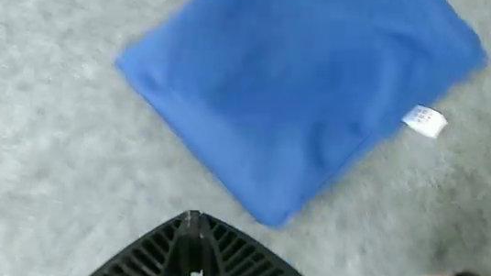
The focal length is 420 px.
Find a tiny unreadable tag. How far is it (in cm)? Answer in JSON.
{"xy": [425, 121], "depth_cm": 26.3}
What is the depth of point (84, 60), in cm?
26.1
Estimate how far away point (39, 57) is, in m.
0.261
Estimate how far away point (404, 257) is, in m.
0.261
